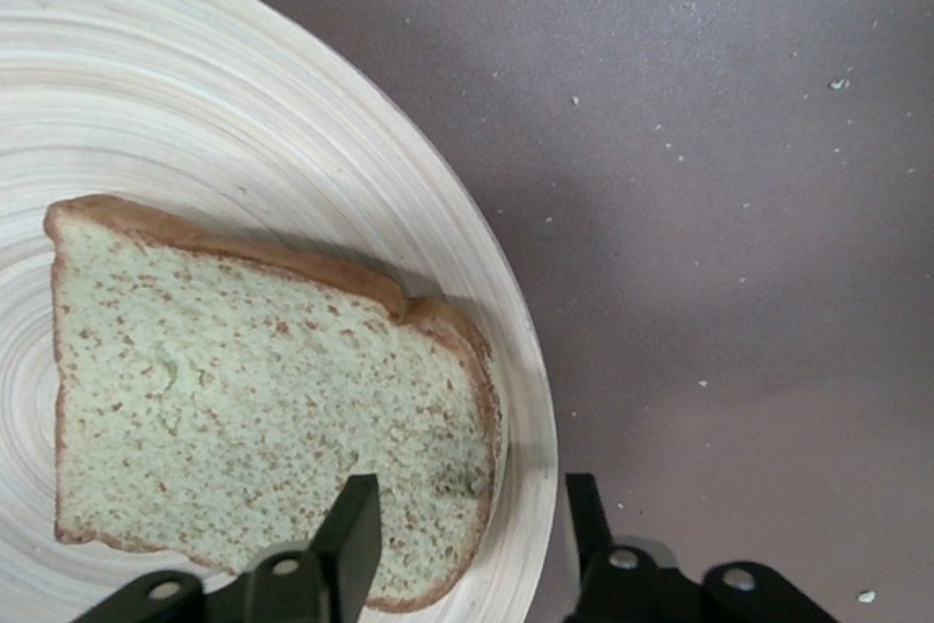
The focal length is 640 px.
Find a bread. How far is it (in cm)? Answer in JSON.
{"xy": [237, 375], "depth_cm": 18.3}
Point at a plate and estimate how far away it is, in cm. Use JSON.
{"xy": [143, 80], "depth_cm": 17.2}
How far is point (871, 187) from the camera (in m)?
0.206
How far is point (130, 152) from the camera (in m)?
0.185
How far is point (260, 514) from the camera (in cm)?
19.5
